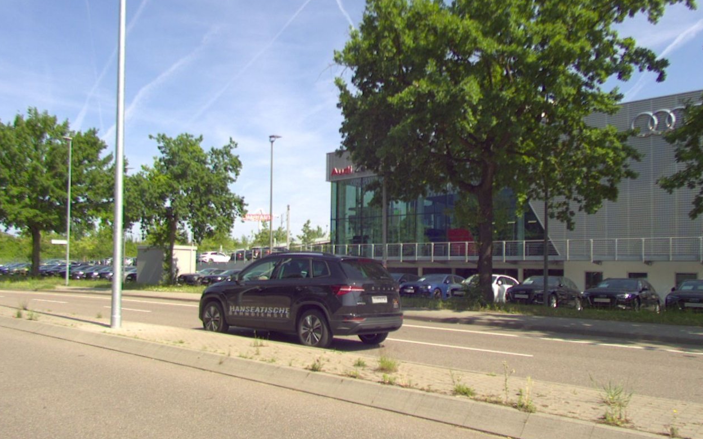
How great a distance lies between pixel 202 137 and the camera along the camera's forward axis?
32745 millimetres

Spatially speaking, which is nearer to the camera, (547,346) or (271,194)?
(547,346)

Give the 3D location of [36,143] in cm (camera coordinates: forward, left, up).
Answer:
(4572, 2583, 604)

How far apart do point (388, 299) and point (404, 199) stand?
1249 centimetres

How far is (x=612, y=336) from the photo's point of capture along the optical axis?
1339cm

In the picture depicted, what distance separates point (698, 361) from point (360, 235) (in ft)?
212

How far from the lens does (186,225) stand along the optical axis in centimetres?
3362

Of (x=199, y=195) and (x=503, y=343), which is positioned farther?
(x=199, y=195)

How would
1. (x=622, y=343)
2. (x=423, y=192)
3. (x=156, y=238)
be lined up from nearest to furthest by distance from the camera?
(x=622, y=343) < (x=423, y=192) < (x=156, y=238)

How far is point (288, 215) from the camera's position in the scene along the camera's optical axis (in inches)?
2767

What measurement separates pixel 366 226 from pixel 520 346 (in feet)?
199

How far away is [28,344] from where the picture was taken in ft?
29.9

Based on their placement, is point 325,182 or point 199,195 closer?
point 199,195

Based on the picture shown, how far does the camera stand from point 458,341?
1109cm

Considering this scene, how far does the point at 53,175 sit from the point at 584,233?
39.7m

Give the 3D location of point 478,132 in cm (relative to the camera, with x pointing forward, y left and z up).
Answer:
(1771, -393, 261)

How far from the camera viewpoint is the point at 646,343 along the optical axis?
11809 millimetres

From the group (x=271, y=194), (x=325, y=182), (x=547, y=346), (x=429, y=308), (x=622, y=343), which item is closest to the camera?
(x=429, y=308)

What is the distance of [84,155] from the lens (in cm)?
4456

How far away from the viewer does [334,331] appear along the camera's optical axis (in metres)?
8.72

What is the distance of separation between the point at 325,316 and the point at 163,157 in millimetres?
26965

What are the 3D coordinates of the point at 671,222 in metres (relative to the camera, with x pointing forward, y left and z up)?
(32.52, -18.16, -0.16)

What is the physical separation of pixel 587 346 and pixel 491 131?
7.84 m
